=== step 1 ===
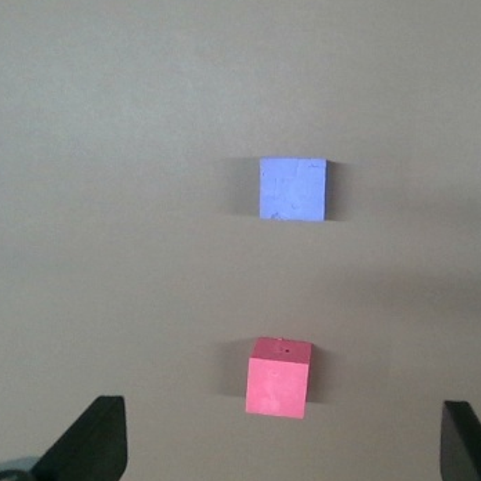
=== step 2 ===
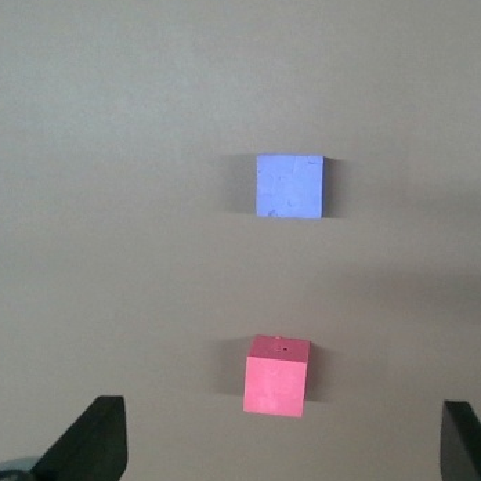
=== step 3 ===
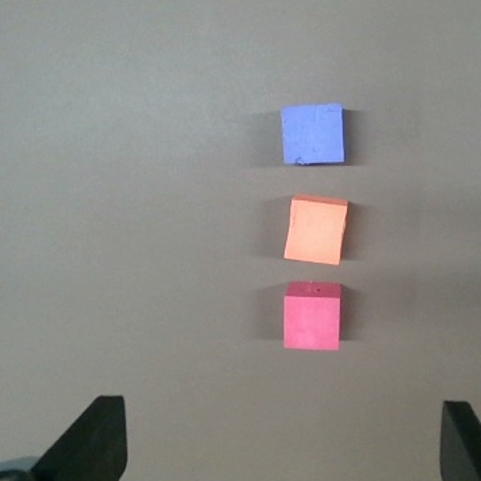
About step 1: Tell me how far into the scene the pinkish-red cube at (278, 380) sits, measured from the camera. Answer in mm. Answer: 536 millimeters
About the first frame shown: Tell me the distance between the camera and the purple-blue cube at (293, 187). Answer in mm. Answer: 507 millimeters
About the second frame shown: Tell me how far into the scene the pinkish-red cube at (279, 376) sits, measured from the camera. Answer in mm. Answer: 532 millimeters
